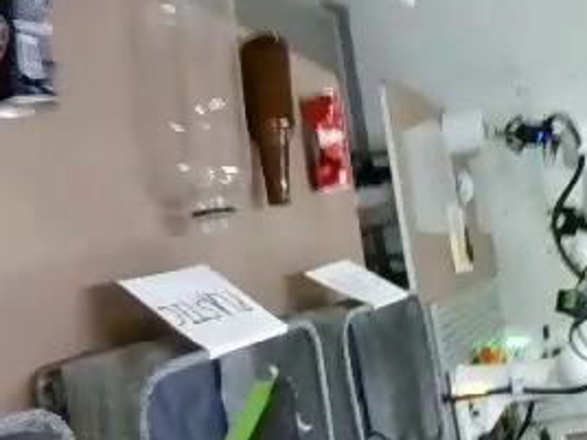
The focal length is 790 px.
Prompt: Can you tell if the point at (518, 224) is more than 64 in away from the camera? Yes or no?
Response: Yes.

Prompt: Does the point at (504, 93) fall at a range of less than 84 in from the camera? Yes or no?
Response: No.

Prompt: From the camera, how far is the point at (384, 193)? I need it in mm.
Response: 2152 mm.

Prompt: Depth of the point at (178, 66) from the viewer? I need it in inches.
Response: 30.9 in.

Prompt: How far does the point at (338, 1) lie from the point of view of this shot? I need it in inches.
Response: 154.5 in.

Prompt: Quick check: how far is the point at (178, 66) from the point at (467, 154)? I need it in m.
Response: 1.998 m.

